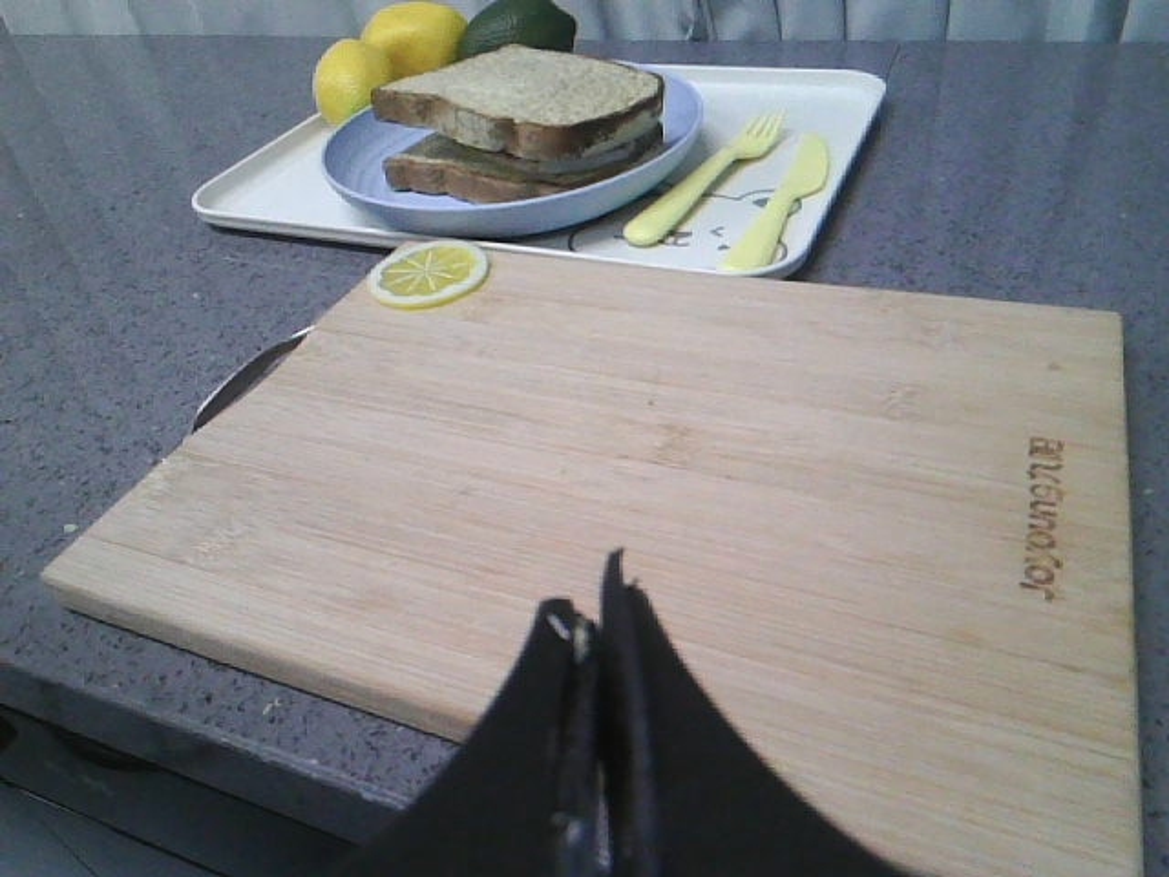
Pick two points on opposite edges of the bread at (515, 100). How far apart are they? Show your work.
True size ≈ 15.2 cm
Edge pixels: (395, 80), (656, 124)
Size in pixels = √((656 − 395)² + (124 − 80)²) = 265 px
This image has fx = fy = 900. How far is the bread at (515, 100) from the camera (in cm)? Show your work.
Distance from the camera = focal length × true size ÷ size in pixels = 900 × 15.2 ÷ 265 = 51.6 cm
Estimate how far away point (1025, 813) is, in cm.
20.8
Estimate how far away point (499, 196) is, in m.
0.495
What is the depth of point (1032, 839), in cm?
20.3
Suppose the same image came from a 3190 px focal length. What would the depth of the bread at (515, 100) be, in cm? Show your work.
Distance from the camera = focal length × true size ÷ size in pixels = 3190 × 15.2 ÷ 265 = 183.0 cm
